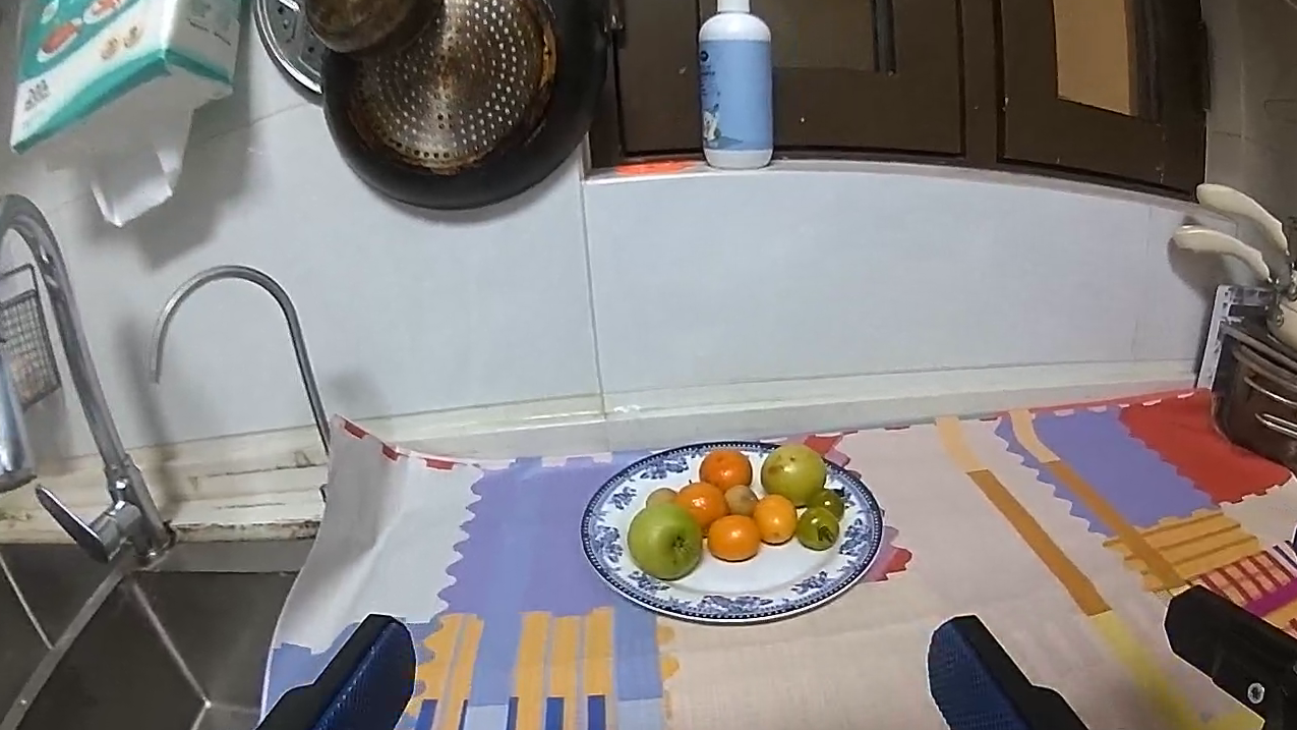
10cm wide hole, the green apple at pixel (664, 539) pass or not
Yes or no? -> yes
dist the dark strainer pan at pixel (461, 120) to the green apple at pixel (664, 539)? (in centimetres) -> 32.8cm
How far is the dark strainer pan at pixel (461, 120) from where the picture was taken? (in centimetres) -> 39.0cm
